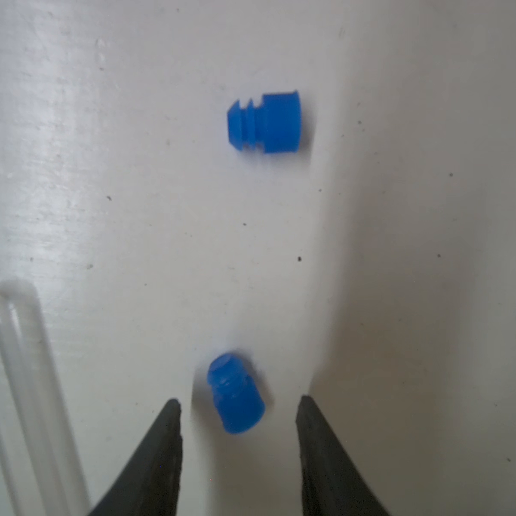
Estimate the straight-line distance from the gripper tips to the blue stopper. Answer in a sentence.
Answer:
Measured at the fingertips, my distance to the blue stopper is 0.7 centimeters.
